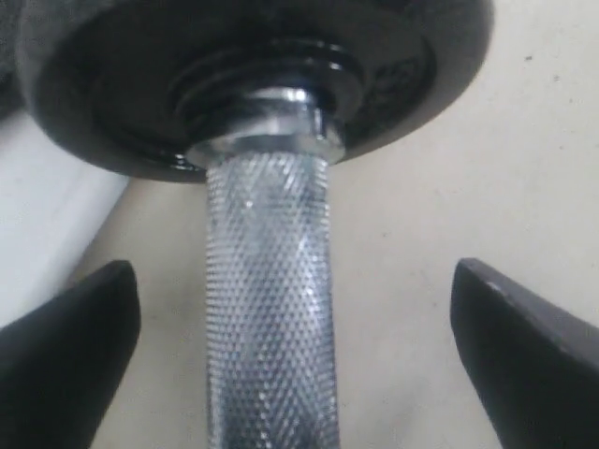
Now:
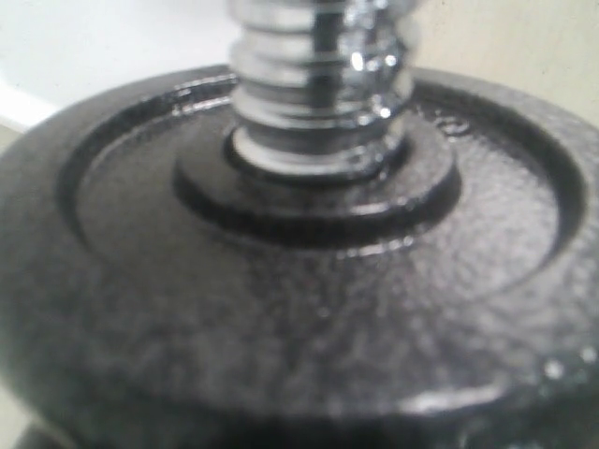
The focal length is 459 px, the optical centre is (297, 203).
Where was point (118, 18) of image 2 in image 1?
out of view
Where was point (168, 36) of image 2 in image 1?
out of view
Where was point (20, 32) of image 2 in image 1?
out of view
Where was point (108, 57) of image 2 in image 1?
out of view
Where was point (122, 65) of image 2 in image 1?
out of view
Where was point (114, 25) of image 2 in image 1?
out of view
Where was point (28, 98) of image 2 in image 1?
out of view
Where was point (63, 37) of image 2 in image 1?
out of view
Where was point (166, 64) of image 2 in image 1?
out of view
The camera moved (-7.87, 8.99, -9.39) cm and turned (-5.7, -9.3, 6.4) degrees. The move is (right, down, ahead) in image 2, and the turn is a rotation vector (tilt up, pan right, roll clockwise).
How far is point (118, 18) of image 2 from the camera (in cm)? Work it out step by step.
Same point in image 1: out of view, so can't triangulate
Depth ≈ 25.0 cm
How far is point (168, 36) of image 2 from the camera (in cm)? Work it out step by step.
Same point in image 1: out of view, so can't triangulate
Depth ≈ 24.5 cm
